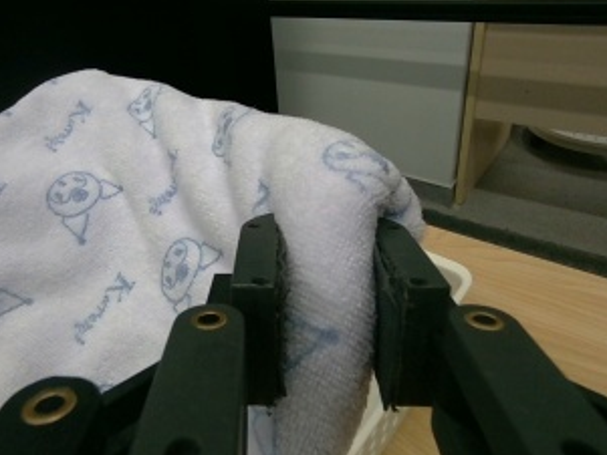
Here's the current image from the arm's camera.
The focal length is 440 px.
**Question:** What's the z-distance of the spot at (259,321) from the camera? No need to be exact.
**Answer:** 3 in

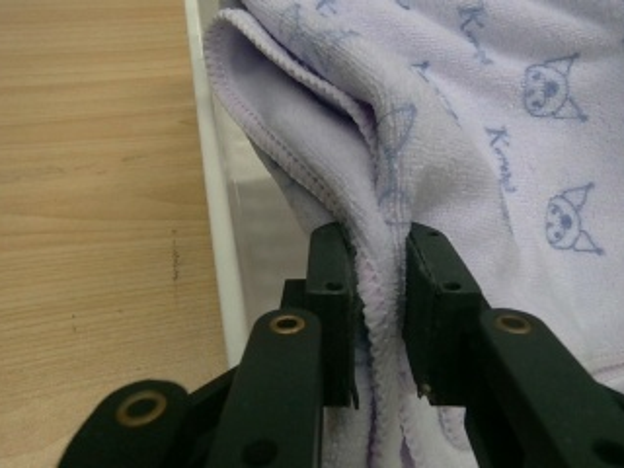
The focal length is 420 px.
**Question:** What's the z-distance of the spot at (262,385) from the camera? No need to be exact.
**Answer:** 2 in

